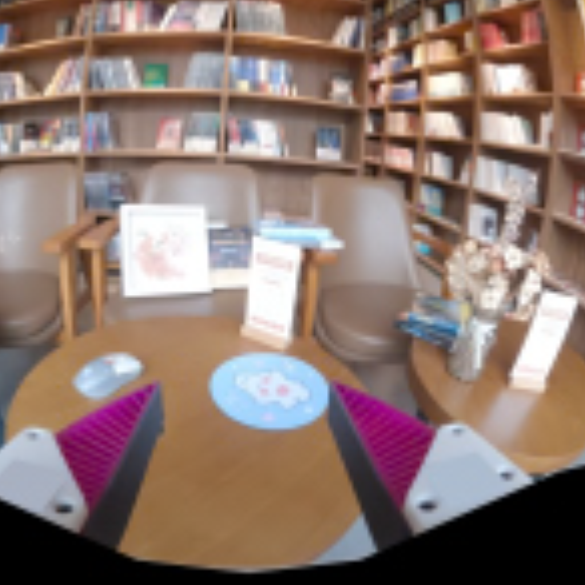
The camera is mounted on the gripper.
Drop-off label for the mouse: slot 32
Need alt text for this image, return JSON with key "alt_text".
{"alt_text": "Gripper with magenta fingers in a room lined with bookshelves and chairs"}
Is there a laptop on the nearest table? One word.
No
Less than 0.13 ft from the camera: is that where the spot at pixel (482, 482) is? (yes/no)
no
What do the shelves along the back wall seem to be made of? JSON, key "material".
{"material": "wood"}
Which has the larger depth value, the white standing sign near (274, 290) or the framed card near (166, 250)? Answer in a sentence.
Depth comparison of the white standing sign near (274, 290) and the framed card near (166, 250): the farther is the framed card.
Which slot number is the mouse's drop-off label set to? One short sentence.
The mouse's drop-off label is set to slot 32.
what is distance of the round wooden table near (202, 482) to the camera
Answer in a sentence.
The round wooden table near (202, 482) lies at roughly 1.3 ft from the camera.
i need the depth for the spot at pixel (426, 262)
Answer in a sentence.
The spot at pixel (426, 262) lies at roughly 10.5 ft from the camera.
